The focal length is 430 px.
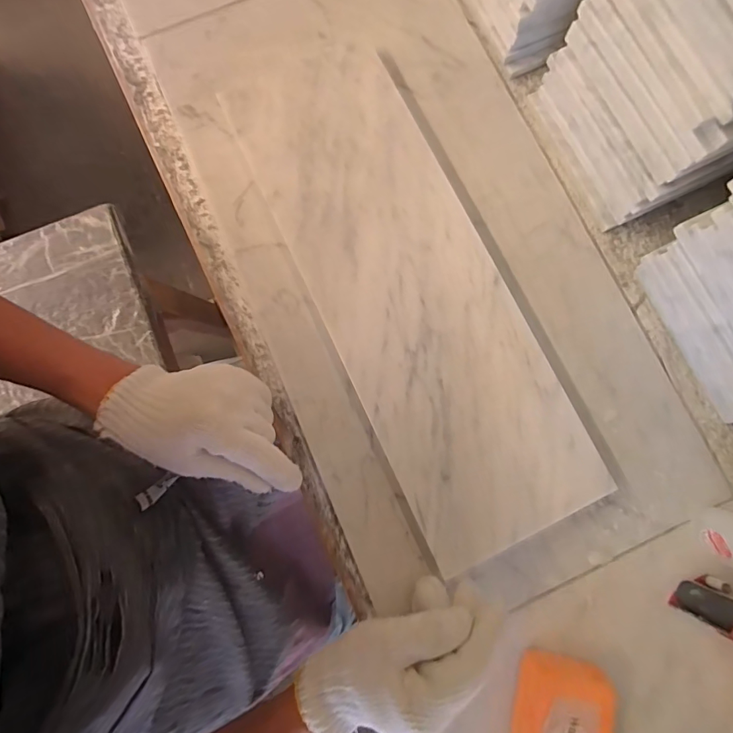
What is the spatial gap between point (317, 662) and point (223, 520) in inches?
7.64

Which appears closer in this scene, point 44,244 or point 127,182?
point 44,244

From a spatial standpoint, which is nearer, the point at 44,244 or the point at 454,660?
the point at 454,660

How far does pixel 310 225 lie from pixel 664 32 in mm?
286

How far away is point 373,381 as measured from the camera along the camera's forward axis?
0.347 metres

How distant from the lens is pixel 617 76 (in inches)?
12.55

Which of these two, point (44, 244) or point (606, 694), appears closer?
point (606, 694)

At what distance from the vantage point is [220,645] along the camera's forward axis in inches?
18.21

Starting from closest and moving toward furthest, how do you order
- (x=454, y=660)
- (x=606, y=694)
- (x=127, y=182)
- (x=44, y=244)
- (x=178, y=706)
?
(x=454, y=660), (x=606, y=694), (x=178, y=706), (x=44, y=244), (x=127, y=182)

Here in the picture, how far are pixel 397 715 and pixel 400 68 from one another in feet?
1.692

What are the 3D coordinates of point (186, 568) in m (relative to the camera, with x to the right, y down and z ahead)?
(-0.163, 0.183, 0.403)

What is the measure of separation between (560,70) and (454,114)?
9.5 cm

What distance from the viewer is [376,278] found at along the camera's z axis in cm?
35.6

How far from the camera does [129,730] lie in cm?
36.9

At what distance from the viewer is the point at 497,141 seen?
390 mm

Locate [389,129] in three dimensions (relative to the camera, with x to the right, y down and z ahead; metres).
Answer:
(0.021, -0.213, 0.373)

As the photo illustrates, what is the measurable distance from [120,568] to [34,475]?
0.307 ft

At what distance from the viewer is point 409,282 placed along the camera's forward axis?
1.168 feet

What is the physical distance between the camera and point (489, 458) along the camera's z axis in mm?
335

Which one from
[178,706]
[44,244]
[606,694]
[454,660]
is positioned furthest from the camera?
[44,244]

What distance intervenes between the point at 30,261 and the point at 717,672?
83.8cm

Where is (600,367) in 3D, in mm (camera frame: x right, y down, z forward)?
(200, 0, 359)

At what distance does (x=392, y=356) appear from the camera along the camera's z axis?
0.348 meters
